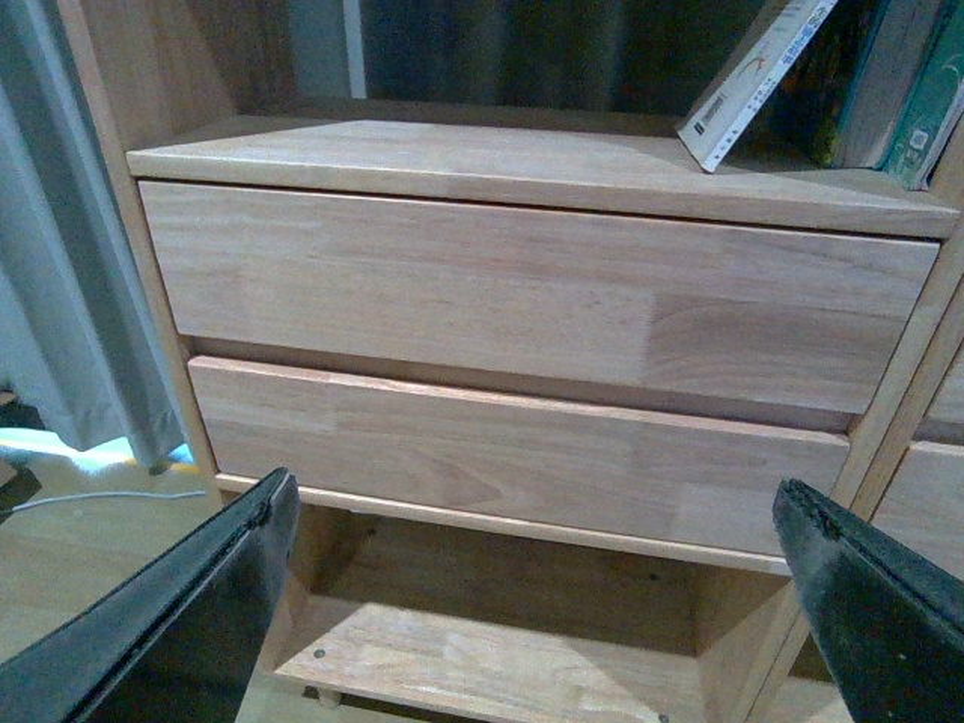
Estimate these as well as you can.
The TCP, moving up or down in the tool frame to center on the white book seen at (785,26), needs to go 0.069 m up.
The camera sees the white book seen at (785,26) at a depth of 0.397 m.
Relative to my fingers, the white book seen at (785,26) is on my right.
